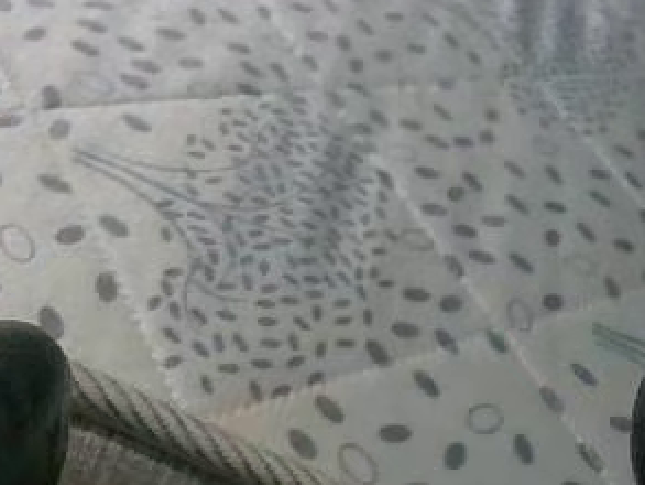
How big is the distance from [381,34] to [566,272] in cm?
11.7

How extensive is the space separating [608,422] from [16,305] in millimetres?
163

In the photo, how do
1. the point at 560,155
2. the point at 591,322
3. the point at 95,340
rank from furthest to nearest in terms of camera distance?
the point at 560,155
the point at 591,322
the point at 95,340

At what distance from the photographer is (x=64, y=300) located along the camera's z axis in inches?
8.35

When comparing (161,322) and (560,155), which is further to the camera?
(560,155)

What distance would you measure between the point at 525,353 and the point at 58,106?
15.0 centimetres

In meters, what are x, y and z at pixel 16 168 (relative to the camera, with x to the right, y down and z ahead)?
(-0.079, -0.019, 0.234)

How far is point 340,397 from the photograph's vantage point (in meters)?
0.223

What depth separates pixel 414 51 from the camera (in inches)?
13.58

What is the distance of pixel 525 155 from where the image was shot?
0.327 meters

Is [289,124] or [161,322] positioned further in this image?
[289,124]

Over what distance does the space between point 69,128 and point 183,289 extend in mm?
60

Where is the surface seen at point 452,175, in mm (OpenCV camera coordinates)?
(43, -22, 302)

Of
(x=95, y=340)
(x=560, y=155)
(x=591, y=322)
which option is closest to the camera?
(x=95, y=340)

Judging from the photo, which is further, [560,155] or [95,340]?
[560,155]

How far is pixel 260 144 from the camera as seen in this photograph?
27.6 centimetres

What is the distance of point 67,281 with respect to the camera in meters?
0.216

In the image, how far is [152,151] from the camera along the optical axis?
0.257 metres

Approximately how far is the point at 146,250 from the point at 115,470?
2.38 inches

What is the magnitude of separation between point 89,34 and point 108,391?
132 millimetres

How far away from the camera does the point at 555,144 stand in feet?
1.113

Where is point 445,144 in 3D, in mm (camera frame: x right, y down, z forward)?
(43, -33, 313)

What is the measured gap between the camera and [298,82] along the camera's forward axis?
0.305m
